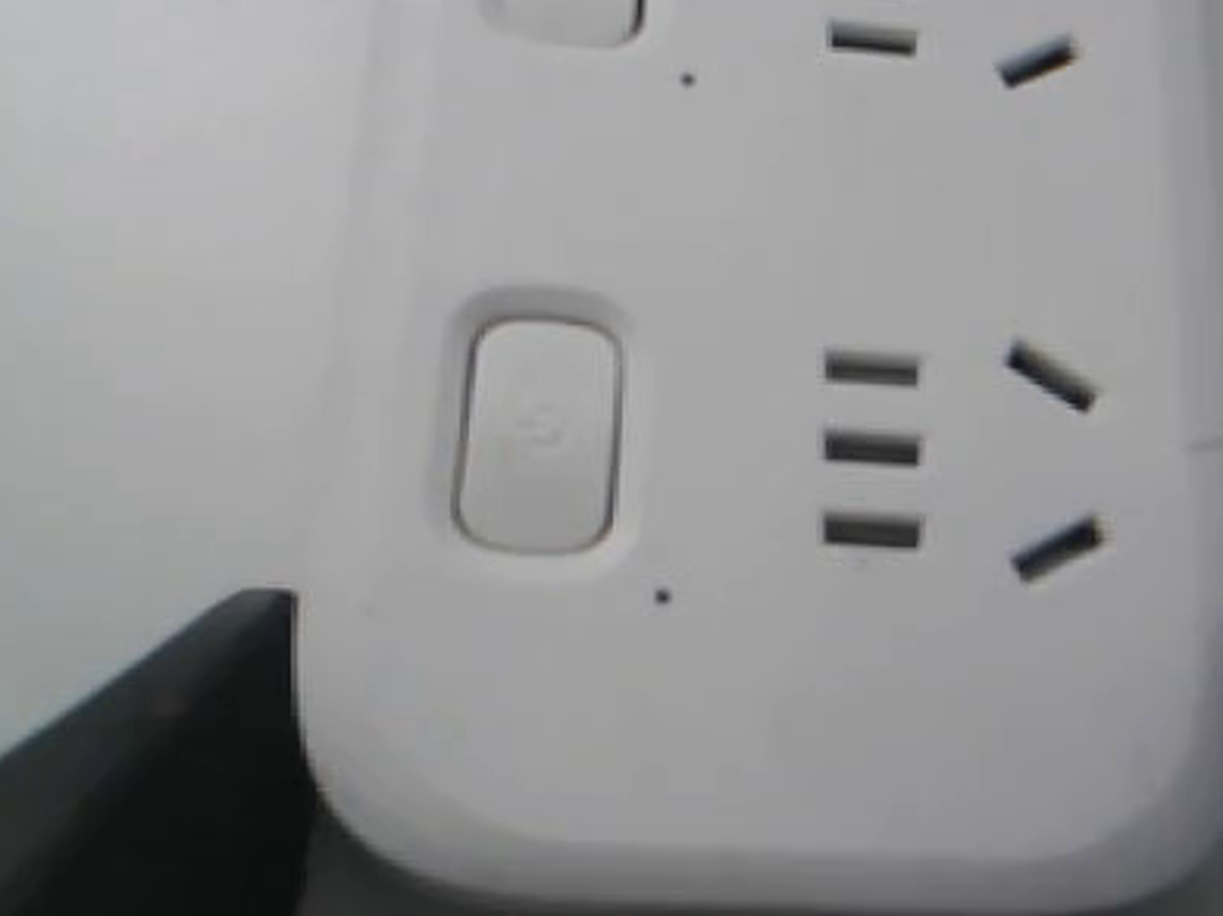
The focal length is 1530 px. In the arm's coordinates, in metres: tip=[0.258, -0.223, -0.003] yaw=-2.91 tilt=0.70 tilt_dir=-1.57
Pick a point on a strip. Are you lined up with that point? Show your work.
Strip: pixel (767, 729)
Spot straight below the gripper: (782, 755)
Offset right in the image: about -0.004 m
Offset up in the image: about 0.001 m
Image right, in the arm's axes = (cos(yaw), sin(yaw)) = (cos(-2.91), sin(-2.91)) = (-0.973, -0.230)
Image up, in the arm's axes = (-sin(yaw), cos(yaw)) = (0.230, -0.973)
Move = offset right * image right + offset up * image up = -0.004 * (-0.973, -0.230) + 0.001 * (0.230, -0.973) = (0.004, 0.000) m
Target = tip + move = (0.258, -0.223) + (0.004, 0.000) = (0.262, -0.223) m
Distance to move = sqrt(0.004^2 + 0.000^2) = 0.004 m
Lined up (within 0.02 m)? 0.004 < 0.02, so yes
